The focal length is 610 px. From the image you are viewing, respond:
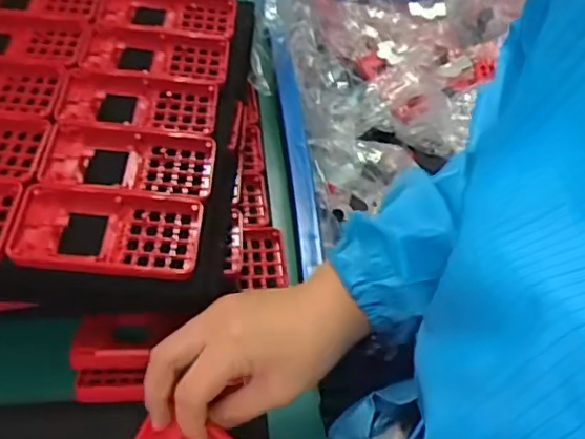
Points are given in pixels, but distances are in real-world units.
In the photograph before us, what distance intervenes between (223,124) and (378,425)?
279 millimetres

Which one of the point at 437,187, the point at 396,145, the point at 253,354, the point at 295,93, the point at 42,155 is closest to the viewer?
the point at 253,354

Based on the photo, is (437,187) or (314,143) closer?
(437,187)

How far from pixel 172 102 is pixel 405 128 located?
343mm

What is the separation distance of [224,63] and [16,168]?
20.2 centimetres

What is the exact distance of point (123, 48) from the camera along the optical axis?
0.525 metres

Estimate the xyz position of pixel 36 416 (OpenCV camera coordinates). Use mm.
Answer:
(-184, 141, 437)

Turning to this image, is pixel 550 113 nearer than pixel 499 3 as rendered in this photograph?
Yes

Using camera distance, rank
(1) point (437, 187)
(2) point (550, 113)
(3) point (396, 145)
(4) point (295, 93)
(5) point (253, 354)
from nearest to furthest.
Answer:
(2) point (550, 113), (5) point (253, 354), (1) point (437, 187), (4) point (295, 93), (3) point (396, 145)

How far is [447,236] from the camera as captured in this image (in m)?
0.358

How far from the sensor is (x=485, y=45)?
0.869 m

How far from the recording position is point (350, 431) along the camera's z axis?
37.5 centimetres

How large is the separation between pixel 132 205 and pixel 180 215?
3.4cm

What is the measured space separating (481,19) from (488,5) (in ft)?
0.069

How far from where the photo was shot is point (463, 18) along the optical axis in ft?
2.911

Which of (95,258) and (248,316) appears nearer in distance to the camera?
(248,316)

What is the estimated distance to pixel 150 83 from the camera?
51.1cm

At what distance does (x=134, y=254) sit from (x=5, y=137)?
5.81 inches

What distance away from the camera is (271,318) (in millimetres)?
355

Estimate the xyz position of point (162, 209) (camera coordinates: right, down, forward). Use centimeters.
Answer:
(-9.4, -0.7, 44.1)

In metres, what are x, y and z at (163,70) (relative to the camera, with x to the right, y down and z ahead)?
(-0.113, -0.130, 0.532)

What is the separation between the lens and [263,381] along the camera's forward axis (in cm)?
35.2

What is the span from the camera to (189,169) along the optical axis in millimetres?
471
